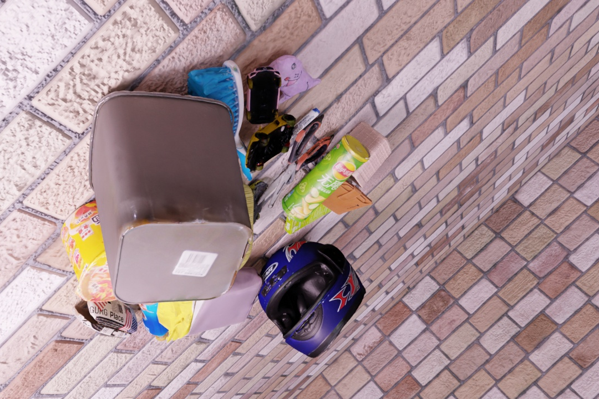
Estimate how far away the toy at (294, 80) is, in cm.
84.0
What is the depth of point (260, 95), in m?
0.803
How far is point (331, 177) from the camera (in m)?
1.060
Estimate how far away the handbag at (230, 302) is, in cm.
118.0
